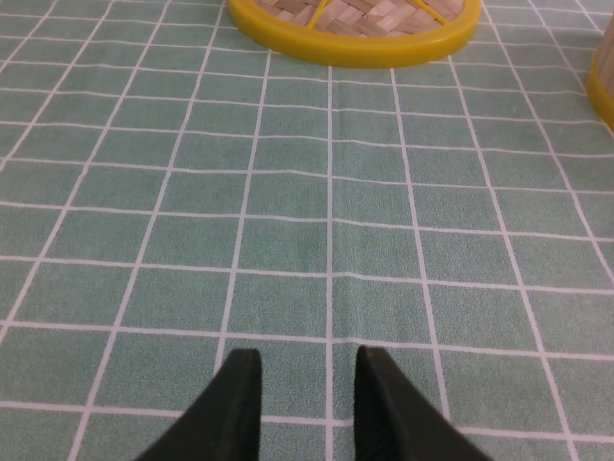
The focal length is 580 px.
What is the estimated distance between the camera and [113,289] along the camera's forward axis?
28.7 centimetres

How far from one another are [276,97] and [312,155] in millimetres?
75

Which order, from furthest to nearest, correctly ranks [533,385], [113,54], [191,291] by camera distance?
[113,54]
[191,291]
[533,385]

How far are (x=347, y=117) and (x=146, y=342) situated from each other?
0.22 meters

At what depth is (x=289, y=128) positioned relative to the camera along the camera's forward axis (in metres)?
0.40

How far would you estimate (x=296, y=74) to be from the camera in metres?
0.46

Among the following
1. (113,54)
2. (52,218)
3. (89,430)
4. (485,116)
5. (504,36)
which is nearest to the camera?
(89,430)

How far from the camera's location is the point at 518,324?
0.940 feet

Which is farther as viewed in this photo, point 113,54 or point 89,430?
point 113,54

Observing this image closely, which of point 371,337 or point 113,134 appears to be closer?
point 371,337

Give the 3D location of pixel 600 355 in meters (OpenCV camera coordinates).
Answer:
(0.137, 0.059, 0.275)

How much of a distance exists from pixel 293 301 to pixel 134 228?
102 millimetres

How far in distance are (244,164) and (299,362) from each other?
151mm

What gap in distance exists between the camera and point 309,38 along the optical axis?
46.1cm

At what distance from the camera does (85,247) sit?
0.31 meters

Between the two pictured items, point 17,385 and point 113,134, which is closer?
point 17,385

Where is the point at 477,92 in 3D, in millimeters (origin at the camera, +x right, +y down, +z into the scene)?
(130, -106, 450)

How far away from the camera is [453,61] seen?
48.6 centimetres

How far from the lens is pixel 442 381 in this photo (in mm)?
259

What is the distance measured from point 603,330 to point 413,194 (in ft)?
0.41

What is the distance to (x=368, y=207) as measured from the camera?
1.128ft

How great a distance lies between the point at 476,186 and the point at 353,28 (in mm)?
188

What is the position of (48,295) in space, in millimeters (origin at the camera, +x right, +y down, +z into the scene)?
(-127, 32, 281)
